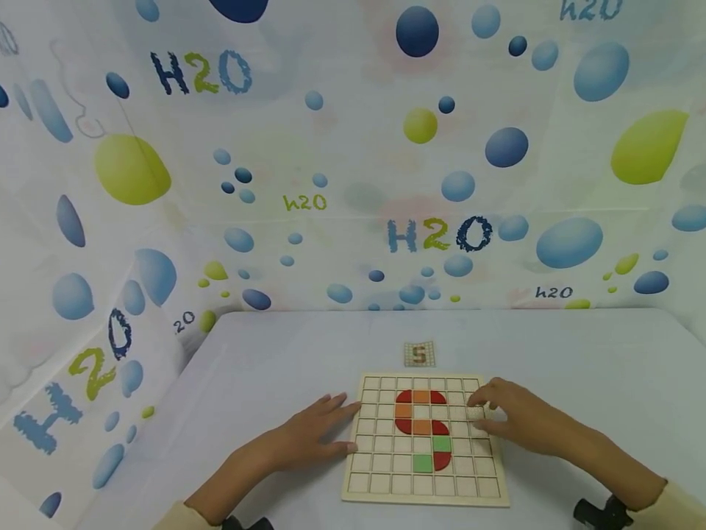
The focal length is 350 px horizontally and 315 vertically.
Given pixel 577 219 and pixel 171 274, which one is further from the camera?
pixel 171 274

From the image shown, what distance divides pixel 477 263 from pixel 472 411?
1.019 ft

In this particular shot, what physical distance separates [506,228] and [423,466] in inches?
18.09

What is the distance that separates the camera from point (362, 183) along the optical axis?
0.615 m

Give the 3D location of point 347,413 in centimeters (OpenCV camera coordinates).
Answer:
(-0.8, 26.1, 56.4)

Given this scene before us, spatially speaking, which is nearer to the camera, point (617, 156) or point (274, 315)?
point (617, 156)

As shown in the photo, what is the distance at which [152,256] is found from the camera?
2.254 ft

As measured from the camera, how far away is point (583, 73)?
46.6 cm

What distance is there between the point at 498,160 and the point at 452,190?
0.092 metres

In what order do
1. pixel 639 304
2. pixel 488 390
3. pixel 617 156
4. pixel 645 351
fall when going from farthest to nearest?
pixel 639 304 → pixel 645 351 → pixel 617 156 → pixel 488 390

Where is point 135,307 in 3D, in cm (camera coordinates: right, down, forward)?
(-33.6, 7.2, 59.3)

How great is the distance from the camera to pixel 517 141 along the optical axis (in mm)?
536

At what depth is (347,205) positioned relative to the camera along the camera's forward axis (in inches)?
25.53

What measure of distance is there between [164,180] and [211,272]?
227mm

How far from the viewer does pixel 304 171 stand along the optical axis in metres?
0.615

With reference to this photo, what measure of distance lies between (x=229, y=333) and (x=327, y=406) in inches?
12.77

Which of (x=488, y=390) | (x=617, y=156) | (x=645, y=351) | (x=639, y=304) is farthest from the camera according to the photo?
(x=639, y=304)

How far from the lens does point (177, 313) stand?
769 millimetres

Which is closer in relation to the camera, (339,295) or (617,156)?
(617,156)

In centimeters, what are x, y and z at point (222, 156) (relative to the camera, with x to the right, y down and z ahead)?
(-21.2, -19.9, 61.0)

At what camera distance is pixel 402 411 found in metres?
0.569

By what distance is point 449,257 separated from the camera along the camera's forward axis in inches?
27.14

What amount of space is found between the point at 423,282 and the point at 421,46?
0.461 meters
